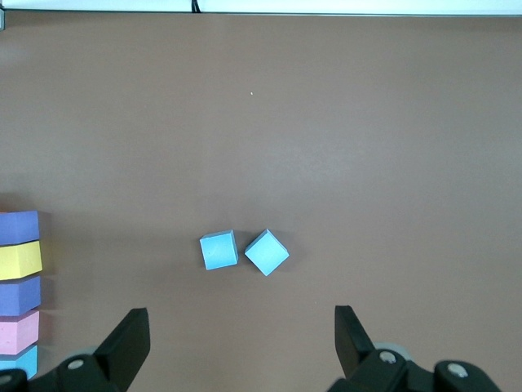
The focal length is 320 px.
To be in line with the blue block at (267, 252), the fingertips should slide 23 mm to the right.
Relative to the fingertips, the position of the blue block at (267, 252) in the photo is higher.
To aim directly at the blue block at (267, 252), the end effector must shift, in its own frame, down.
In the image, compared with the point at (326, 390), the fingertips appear higher.
